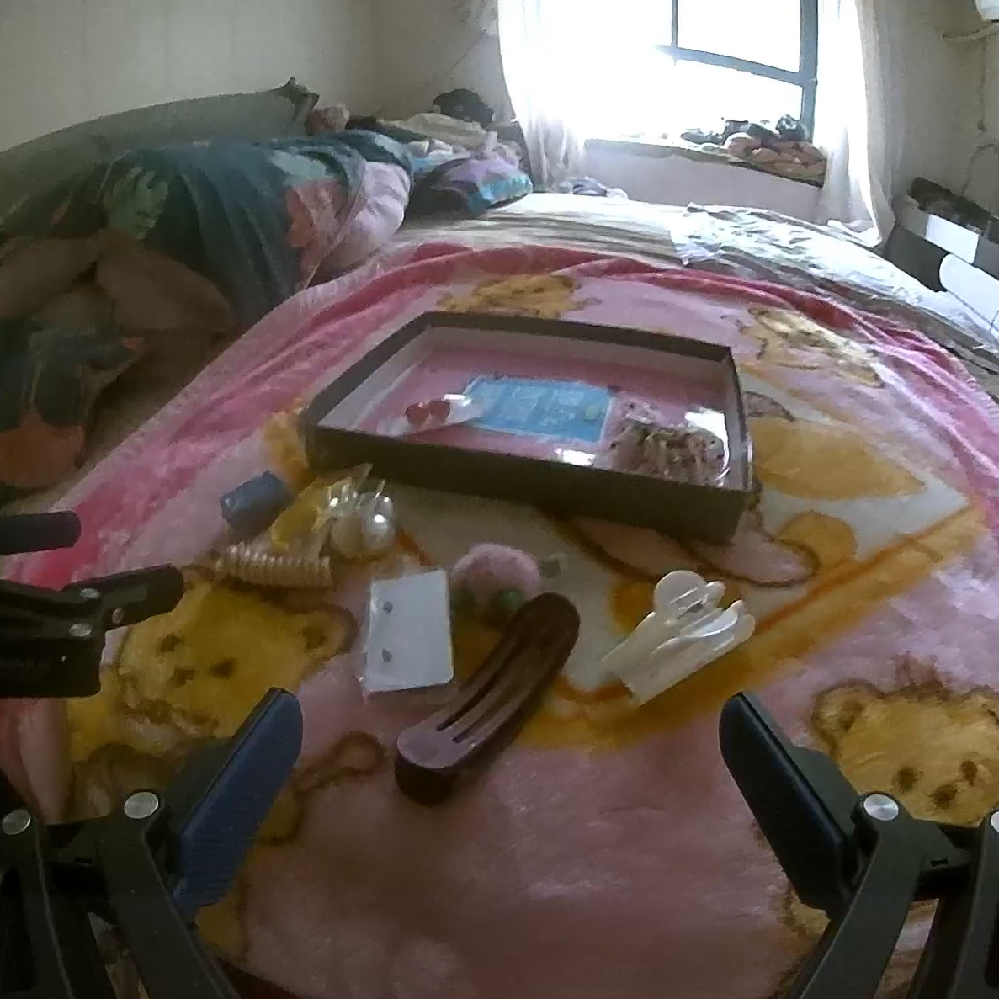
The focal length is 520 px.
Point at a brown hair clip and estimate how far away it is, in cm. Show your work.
Position in the image: (488, 699)
Edges: (467, 678), (519, 728)
Apparent span = sqrt((519 - 467)**2 + (728 - 678)**2) = 72 px
Physical span ~ 3.0 cm
Distance from the camera = focal length * physical span / apparent span = 520 * 3.0 / 72 = 21.7 cm
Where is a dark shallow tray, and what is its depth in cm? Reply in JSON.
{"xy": [515, 472], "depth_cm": 30.0}
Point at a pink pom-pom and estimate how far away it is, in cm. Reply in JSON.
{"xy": [493, 573], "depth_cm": 23.7}
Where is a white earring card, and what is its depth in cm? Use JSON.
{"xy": [406, 629], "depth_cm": 23.3}
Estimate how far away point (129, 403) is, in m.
0.506
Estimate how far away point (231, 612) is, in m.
0.255
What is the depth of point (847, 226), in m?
1.828
